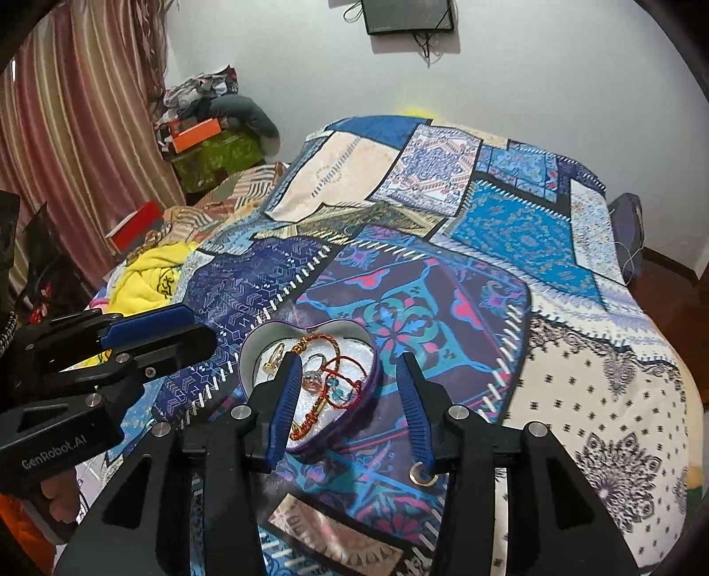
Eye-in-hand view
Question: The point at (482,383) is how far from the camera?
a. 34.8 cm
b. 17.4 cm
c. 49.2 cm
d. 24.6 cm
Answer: b

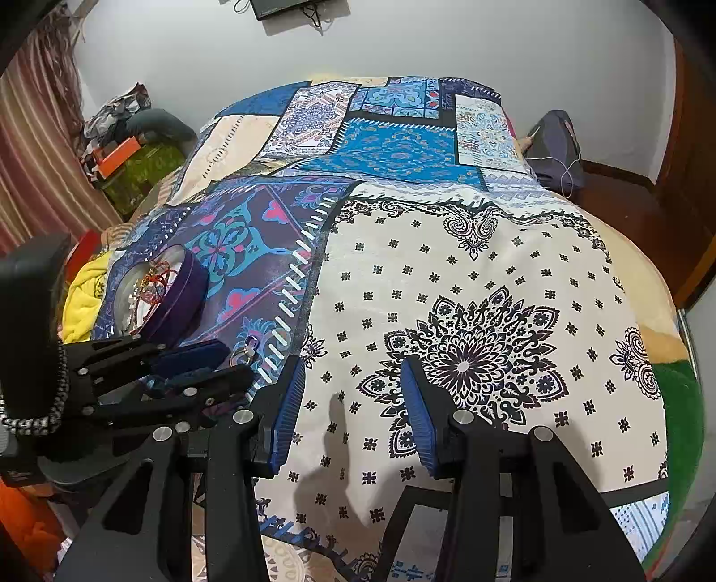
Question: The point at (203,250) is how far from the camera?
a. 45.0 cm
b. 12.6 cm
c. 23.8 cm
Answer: c

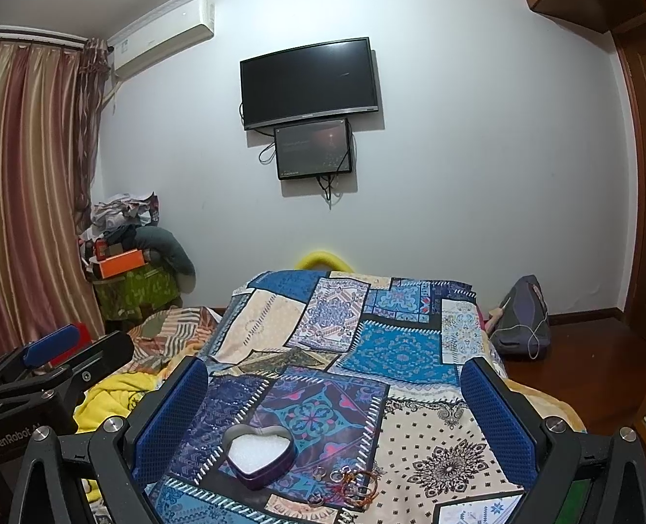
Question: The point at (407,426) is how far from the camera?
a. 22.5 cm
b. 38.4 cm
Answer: b

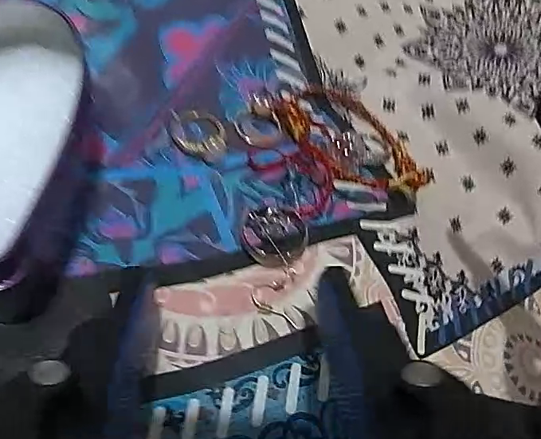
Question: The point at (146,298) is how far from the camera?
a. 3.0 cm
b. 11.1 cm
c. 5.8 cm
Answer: b

